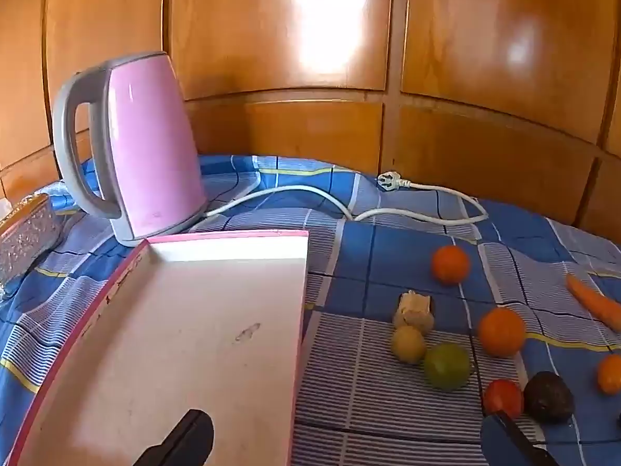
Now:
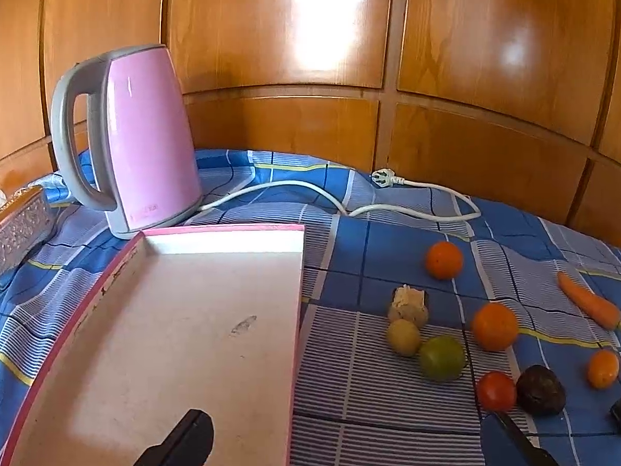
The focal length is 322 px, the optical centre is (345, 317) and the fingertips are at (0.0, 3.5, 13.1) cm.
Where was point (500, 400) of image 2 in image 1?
[506, 408]
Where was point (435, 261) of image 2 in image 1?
[442, 266]
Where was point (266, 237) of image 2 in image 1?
[270, 243]
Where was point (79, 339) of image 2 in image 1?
[84, 347]
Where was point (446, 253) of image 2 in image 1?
[452, 256]
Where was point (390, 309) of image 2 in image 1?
[395, 315]
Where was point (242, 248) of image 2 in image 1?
[246, 255]
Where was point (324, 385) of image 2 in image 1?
[327, 394]
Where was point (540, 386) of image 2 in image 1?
[547, 393]
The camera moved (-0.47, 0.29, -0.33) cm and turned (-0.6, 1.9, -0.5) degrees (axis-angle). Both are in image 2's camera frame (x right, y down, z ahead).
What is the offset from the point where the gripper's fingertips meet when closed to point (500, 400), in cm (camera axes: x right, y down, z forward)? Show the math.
Match in image 1: (506, 408)
Lens distortion: too large to triangulate
Depth by eye ≈ 19.4 cm
Right of the camera ≈ 10.4 cm
Down from the camera ≈ 5.6 cm
Offset = (right, down, depth) − fingertips = (10.4, 5.6, 19.4) − (0.0, 3.5, 13.1) = (10.4, 2.1, 6.3) cm
Would the fingertips close on that exact spot? no
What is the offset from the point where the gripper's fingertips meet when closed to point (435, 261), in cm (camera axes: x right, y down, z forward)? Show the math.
Match in image 1: (442, 266)
Lens distortion: small
With the camera's turn undone = (442, 266) rotated by (0.6, -1.9, 0.5) degrees = (431, 264)
Parallax in x = 431 − 435 = -4 px, too small to triangulate
Depth by eye ≈ 30.4 cm
Right of the camera ≈ 8.9 cm
Down from the camera ≈ -5.5 cm
Offset = (right, down, depth) − fingertips = (8.9, -5.5, 30.4) − (0.0, 3.5, 13.1) = (8.9, -9.0, 17.3) cm
Would the fingertips close on that exact spot? no
